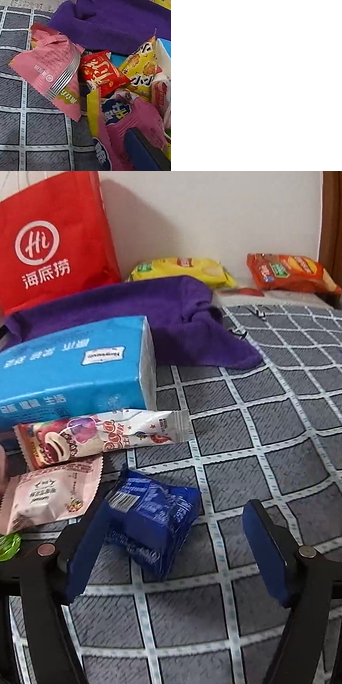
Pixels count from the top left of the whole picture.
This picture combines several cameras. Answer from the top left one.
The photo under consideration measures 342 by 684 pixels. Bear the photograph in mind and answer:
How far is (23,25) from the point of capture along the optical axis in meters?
0.223

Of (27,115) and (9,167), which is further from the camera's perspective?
(27,115)

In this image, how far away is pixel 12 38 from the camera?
206 mm

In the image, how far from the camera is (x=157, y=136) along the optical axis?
0.406 ft

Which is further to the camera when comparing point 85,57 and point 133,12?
point 133,12

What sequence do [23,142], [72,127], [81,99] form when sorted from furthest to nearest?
[81,99] → [72,127] → [23,142]

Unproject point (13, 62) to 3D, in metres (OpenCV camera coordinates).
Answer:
(-0.063, -0.021, 0.144)

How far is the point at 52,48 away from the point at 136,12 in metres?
0.307

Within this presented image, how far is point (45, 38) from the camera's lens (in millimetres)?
163

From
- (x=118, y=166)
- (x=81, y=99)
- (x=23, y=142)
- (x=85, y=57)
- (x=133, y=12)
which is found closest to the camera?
(x=118, y=166)

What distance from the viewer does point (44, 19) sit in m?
0.244

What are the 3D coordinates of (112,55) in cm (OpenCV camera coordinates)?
(3.9, -4.3, 24.8)

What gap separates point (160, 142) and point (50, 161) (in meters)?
0.092

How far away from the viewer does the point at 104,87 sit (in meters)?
0.180

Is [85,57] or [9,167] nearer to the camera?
[9,167]

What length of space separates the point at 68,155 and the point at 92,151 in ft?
0.079

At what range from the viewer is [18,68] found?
0.145 metres

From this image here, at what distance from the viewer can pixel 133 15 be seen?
1.196 feet

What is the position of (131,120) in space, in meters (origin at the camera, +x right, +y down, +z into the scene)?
(0.035, 0.027, 0.128)

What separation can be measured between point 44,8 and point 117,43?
14.5cm

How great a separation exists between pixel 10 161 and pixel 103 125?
0.269 ft

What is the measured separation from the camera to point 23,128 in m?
0.149
